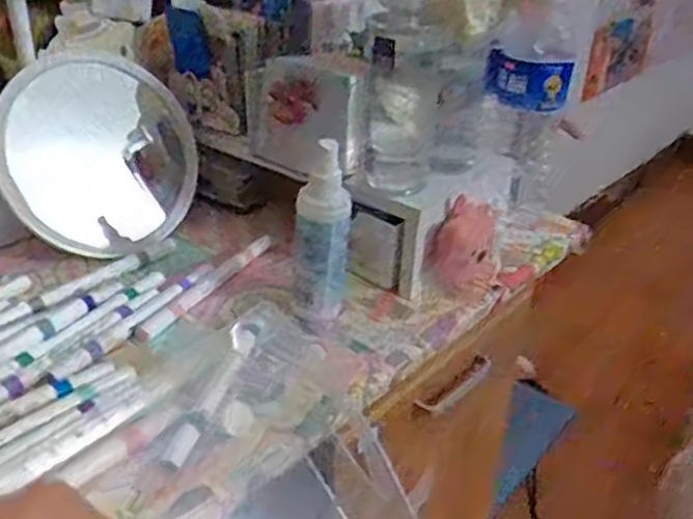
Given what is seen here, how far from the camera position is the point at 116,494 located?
377 millimetres

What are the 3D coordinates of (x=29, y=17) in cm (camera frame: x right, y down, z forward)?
(-25.3, -19.4, 56.8)

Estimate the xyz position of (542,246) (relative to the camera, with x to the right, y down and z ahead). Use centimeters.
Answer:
(18.1, -1.2, 65.7)

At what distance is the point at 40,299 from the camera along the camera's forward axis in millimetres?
524

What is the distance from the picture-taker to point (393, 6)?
510mm

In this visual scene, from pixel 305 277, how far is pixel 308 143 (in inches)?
4.71

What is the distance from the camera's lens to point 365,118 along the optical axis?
574 millimetres

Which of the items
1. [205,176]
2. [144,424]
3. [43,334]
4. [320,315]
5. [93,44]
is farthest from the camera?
[205,176]

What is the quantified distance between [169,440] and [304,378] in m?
0.095

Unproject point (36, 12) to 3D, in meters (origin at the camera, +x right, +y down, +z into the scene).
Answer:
(-0.249, -0.198, 0.572)

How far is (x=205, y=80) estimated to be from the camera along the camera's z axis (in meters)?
0.636

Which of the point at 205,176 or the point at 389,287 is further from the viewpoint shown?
the point at 205,176

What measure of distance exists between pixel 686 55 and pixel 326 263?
53.4 centimetres

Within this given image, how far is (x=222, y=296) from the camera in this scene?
0.548m

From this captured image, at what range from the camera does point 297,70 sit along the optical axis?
571 mm

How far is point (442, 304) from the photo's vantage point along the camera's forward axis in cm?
55.6

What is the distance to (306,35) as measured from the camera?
2.225 ft

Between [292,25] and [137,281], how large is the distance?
287mm

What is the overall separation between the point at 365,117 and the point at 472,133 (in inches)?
4.57

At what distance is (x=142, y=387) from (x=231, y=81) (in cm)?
29.3

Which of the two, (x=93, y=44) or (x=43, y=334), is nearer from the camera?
(x=43, y=334)

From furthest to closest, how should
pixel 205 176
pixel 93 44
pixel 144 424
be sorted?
pixel 205 176
pixel 93 44
pixel 144 424

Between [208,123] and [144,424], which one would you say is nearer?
[144,424]
